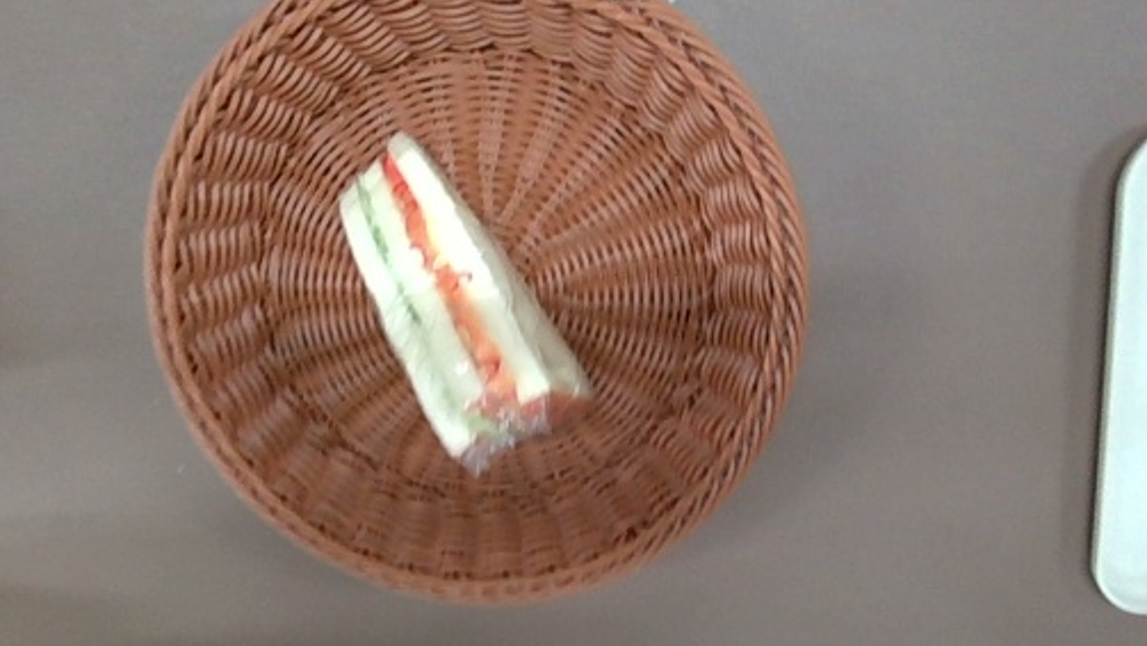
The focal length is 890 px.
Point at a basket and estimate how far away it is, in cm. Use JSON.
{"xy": [258, 432], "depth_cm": 42.7}
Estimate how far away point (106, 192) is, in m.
0.42
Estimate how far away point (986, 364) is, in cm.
45.8
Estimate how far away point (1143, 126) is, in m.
0.42
